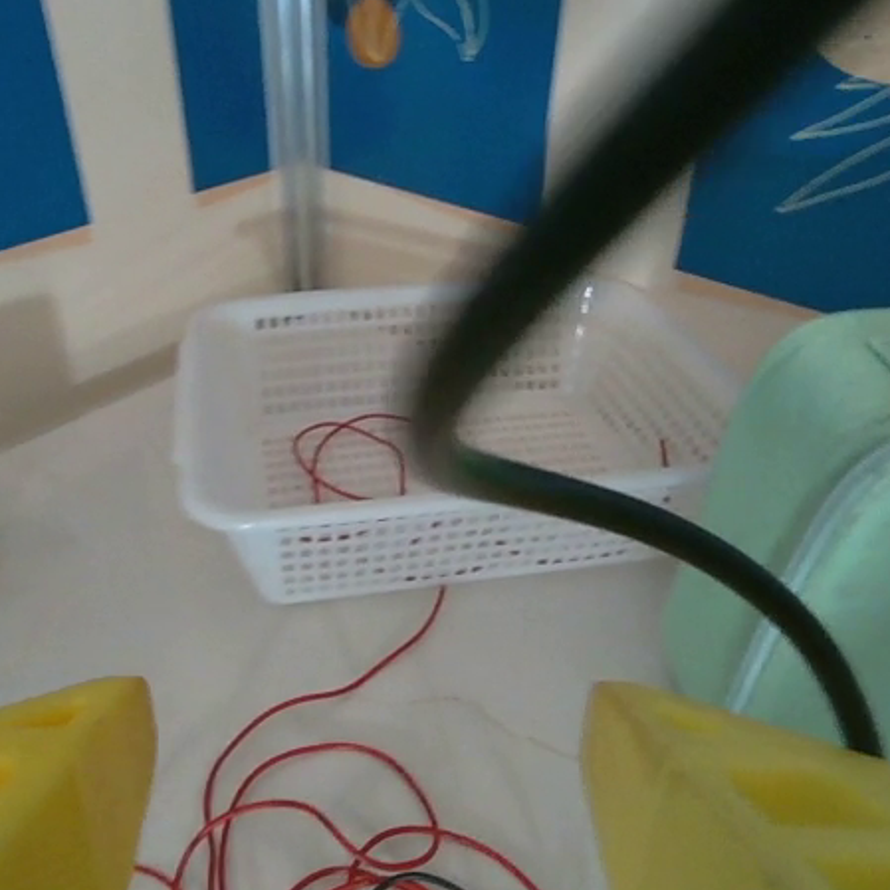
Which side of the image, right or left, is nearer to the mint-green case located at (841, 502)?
Right.
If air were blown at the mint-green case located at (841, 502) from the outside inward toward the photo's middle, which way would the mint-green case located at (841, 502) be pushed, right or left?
Left.
